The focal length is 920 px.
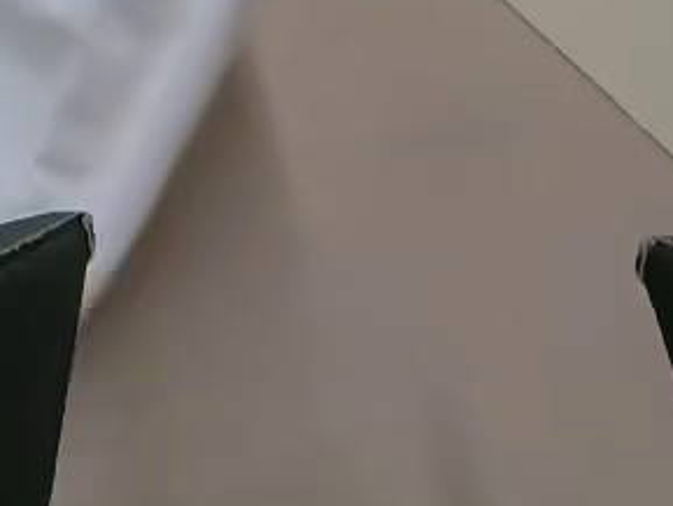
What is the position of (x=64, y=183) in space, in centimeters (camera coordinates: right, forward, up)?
(-7.2, 24.3, 1.9)

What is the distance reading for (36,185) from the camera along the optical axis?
0.788ft

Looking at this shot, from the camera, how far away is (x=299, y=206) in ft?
0.895

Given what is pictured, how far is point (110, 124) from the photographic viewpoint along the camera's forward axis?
0.250 metres

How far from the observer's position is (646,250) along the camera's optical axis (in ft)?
0.347

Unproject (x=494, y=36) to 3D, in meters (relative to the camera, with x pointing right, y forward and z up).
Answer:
(0.060, 0.348, 0.082)

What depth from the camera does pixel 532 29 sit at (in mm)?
358

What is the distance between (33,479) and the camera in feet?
0.267

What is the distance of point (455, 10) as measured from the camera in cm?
34.8

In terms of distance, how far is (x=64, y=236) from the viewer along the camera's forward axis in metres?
0.091

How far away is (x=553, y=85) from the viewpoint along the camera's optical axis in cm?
34.5
